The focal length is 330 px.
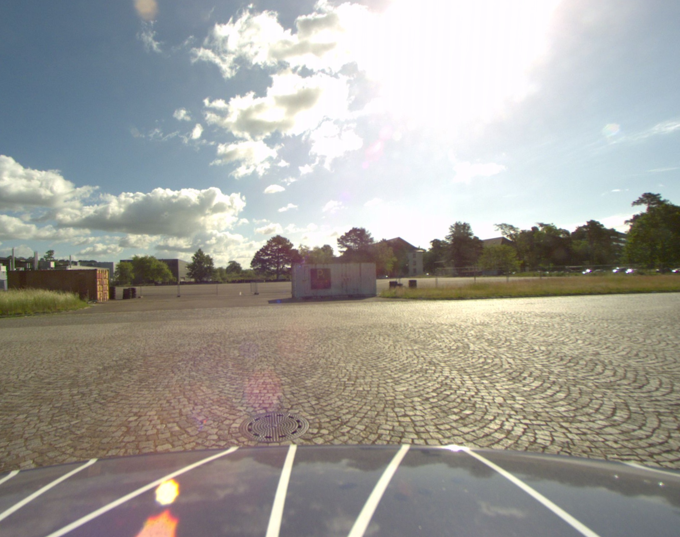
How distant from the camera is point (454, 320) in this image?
12.5 meters

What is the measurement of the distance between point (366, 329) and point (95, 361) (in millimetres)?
7175

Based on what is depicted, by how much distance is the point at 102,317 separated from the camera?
14622mm

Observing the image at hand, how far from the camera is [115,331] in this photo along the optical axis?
10.1 meters

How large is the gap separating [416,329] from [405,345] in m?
2.25

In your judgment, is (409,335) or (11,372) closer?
(11,372)

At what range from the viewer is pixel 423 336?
935 centimetres

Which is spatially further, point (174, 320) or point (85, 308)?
point (85, 308)

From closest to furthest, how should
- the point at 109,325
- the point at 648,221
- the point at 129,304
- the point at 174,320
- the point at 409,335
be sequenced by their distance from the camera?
the point at 409,335 → the point at 109,325 → the point at 174,320 → the point at 129,304 → the point at 648,221

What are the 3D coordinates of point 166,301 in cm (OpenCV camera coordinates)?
(-1351, 253, 2403)

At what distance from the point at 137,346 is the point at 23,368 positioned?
2313mm

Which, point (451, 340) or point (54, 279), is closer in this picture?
point (451, 340)

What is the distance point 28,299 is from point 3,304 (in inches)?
46.8

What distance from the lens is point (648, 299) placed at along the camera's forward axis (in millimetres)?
21664

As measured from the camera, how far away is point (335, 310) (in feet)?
54.5

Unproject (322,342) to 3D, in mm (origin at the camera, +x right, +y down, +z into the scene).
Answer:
(-517, 1888, 8484)

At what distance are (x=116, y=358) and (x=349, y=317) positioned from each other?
8.67 m

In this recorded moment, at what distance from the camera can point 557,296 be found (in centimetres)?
2448

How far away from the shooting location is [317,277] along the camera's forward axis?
24.2 meters

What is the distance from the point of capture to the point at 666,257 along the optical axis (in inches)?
2328

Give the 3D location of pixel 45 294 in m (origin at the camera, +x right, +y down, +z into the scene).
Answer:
(-17.75, 1.52, 17.67)

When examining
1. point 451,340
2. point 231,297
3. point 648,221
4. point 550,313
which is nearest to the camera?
point 451,340

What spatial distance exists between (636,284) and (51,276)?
149 feet
